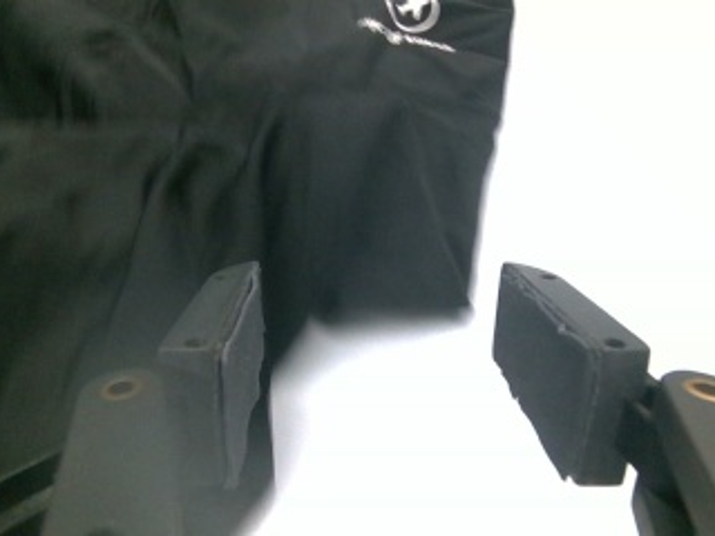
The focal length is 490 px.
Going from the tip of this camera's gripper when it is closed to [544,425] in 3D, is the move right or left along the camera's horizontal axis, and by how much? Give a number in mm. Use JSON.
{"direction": "right", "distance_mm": 27}

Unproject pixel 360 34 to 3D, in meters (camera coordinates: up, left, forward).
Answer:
(0.103, -0.001, 0.214)

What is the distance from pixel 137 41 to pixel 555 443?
0.21 meters

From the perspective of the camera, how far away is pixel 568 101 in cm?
21.4

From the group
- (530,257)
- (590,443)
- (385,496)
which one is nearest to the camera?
(590,443)

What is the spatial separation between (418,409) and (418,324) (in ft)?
0.09

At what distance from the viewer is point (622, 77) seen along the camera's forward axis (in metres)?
0.22

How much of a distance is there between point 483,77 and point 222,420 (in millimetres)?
193

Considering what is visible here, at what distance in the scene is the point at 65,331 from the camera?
140 mm

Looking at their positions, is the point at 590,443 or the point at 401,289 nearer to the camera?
the point at 590,443

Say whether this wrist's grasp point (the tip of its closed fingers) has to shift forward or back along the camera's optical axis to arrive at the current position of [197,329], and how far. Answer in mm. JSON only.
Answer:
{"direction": "back", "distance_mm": 40}

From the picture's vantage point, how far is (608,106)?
0.702ft

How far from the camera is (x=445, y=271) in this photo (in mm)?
164

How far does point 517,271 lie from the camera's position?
0.10 metres

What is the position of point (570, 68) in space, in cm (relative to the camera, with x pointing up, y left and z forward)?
(9.1, -9.7, 22.5)

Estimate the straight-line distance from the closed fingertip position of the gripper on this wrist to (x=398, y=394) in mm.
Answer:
50

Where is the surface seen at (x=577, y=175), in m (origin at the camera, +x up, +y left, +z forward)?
(0.036, -0.086, 0.194)

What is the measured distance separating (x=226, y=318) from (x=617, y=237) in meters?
0.16

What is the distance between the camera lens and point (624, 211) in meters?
0.19

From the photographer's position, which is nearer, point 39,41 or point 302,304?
point 302,304

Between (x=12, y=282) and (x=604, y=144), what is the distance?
0.22m

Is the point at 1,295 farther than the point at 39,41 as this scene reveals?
No

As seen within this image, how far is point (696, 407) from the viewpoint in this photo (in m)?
0.06

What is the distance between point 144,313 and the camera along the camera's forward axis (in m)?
0.14

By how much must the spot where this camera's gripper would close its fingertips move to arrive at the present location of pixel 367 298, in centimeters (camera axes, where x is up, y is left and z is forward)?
(-0.4, 0.1, 4.8)

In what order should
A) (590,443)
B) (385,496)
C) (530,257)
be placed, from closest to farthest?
(590,443) < (385,496) < (530,257)

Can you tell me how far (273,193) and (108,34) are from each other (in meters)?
0.11
